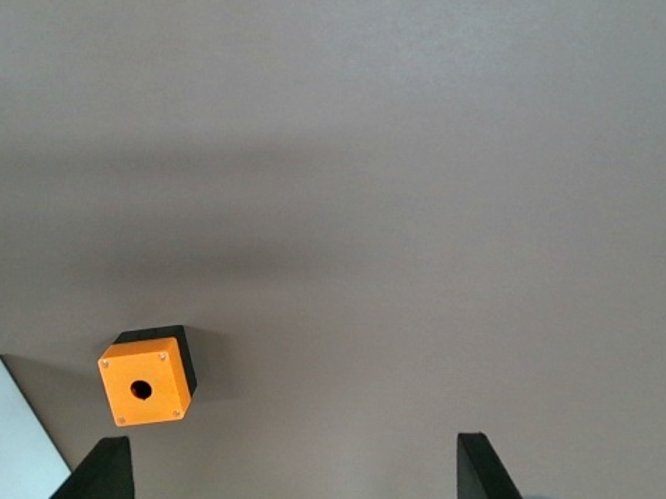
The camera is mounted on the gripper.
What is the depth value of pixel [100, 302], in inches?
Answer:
It's 23.5 inches away.
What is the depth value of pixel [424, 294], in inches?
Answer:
It's 23.2 inches away.
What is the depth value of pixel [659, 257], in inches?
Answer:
It's 22.6 inches away.
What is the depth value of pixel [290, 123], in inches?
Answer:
It's 21.1 inches away.
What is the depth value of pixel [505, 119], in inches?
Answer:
It's 21.0 inches away.
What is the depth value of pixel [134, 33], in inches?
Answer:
It's 20.1 inches away.
